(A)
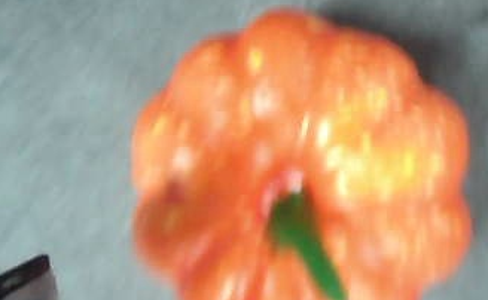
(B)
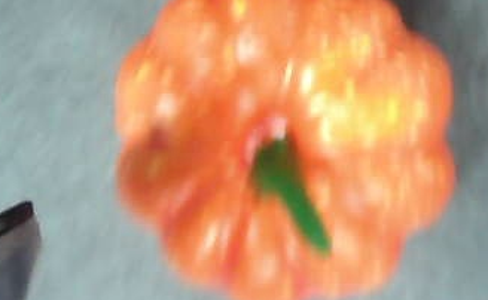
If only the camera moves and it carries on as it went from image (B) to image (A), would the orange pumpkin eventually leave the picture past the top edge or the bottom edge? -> the bottom edge
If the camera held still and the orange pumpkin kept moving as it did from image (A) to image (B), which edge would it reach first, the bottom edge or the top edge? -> the top edge
